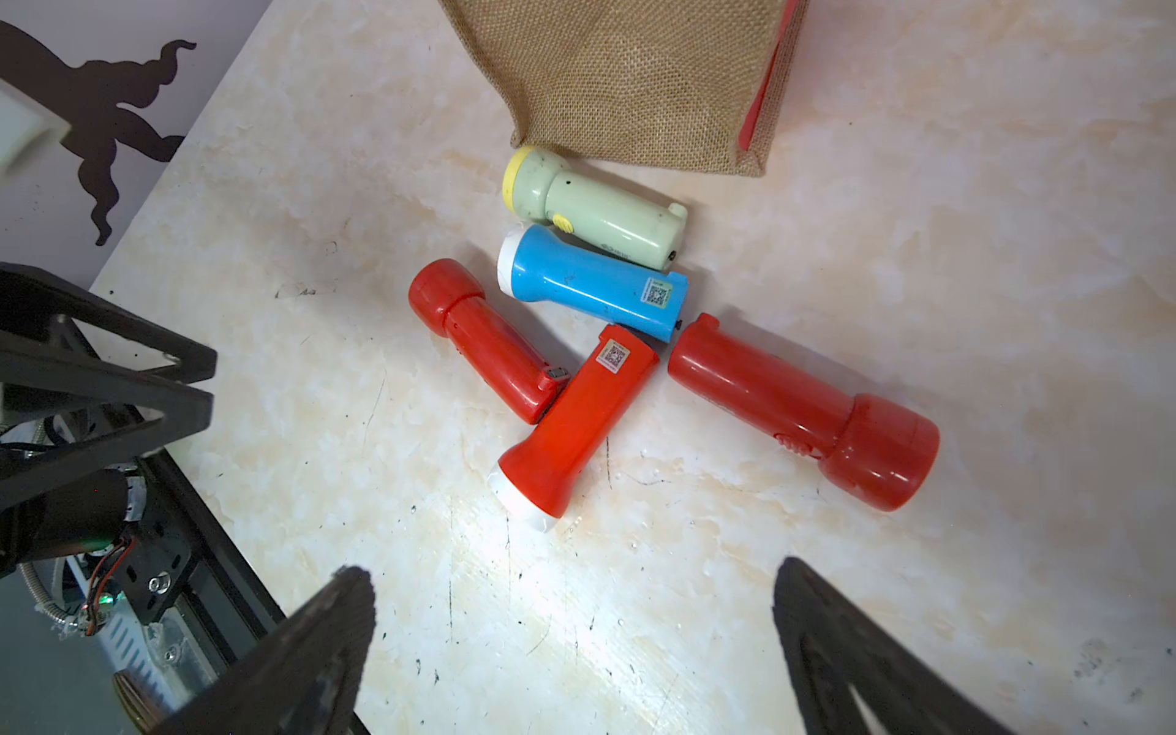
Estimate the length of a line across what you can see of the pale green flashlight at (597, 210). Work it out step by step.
Actual size: about 12.3 cm
Endpoints: (505, 173), (681, 244)
Size in the image = sqrt((681 - 505)^2 + (244 - 173)^2) = 190 px
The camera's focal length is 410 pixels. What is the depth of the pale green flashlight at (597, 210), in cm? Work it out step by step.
Depth = focal length * actual size / size in the image = 410 * 12.3 / 190 = 26.5 cm
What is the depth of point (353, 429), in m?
0.320
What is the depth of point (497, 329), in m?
0.265
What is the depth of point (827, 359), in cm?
23.5
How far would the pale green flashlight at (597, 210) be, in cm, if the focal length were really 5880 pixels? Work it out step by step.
Depth = focal length * actual size / size in the image = 5880 * 12.3 / 190 = 380.7 cm
